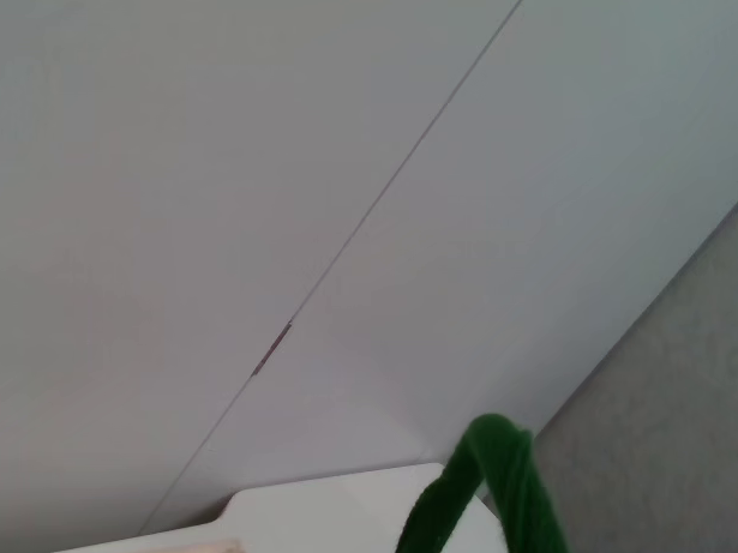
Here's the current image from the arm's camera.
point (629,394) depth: 1059 millimeters
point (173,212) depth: 342 millimeters
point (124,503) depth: 470 millimeters
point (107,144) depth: 298 millimeters
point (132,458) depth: 446 millimeters
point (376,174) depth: 424 millimeters
